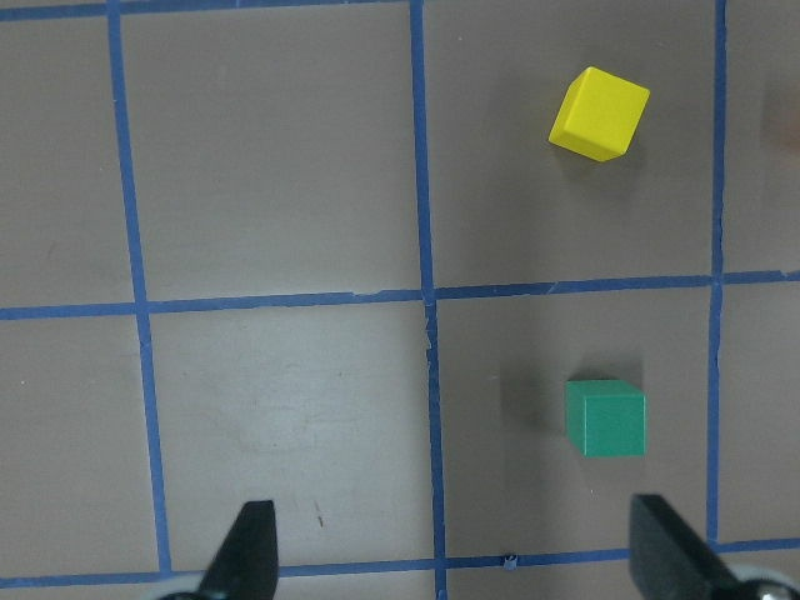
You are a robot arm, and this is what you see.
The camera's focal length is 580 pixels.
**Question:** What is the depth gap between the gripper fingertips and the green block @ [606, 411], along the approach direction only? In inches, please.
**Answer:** 11.2 in

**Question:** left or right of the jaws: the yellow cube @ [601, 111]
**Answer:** right

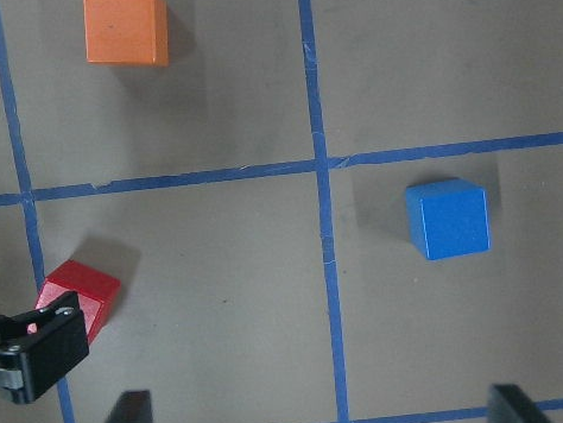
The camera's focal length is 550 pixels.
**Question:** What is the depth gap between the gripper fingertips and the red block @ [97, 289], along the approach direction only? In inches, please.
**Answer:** 10.9 in

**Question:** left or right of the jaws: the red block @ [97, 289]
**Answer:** left

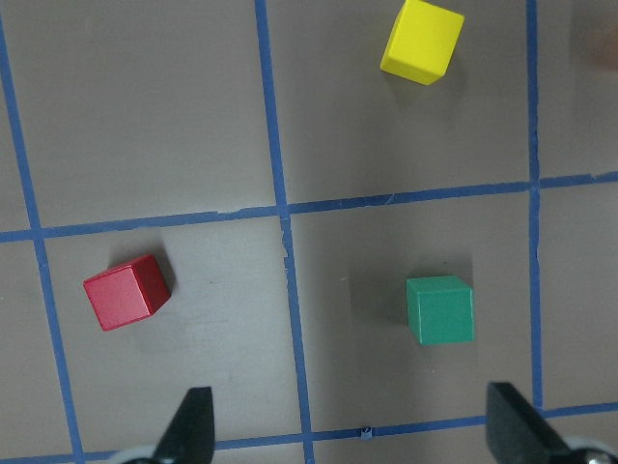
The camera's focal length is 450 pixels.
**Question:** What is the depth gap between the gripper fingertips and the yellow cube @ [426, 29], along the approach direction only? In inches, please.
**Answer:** 8.9 in

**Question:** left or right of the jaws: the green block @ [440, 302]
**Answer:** right

